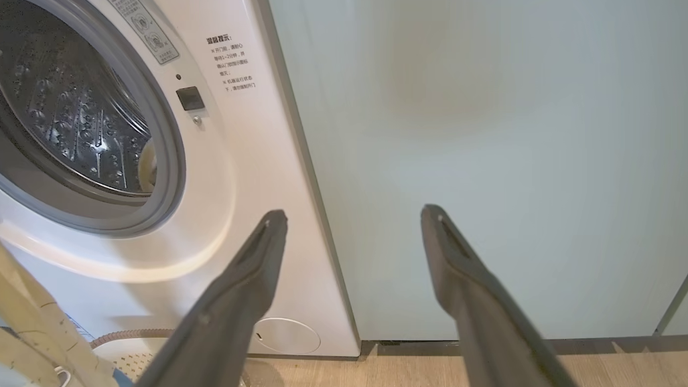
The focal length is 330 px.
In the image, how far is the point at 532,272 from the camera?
1.284 ft

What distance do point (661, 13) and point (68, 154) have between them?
0.75 meters

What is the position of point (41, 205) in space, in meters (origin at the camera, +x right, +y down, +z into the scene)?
(-0.427, 0.018, 0.465)

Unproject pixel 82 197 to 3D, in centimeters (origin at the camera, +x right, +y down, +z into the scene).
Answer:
(-39.5, 0.6, 49.9)

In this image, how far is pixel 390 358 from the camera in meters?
0.58

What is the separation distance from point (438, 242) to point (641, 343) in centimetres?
62.8

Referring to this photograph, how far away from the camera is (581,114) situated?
0.27 m

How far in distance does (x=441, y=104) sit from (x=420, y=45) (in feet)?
0.18

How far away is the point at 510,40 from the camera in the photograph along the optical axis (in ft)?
0.79

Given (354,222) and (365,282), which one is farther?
(365,282)

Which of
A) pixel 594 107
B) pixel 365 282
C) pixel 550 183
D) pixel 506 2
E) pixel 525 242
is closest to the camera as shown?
pixel 506 2

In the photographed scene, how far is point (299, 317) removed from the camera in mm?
509

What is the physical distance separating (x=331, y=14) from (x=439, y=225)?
21.7 centimetres

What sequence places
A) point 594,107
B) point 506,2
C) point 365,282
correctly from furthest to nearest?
point 365,282
point 594,107
point 506,2

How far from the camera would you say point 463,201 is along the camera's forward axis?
1.114ft

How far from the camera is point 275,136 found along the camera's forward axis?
1.058 feet

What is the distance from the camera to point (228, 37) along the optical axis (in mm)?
269

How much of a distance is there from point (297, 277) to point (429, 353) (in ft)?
0.96

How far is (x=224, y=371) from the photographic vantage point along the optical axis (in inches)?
2.64

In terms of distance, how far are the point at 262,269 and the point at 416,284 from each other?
0.38 m

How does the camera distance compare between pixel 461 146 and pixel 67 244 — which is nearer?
pixel 461 146

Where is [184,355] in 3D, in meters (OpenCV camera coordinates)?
(-0.029, 0.030, 0.062)
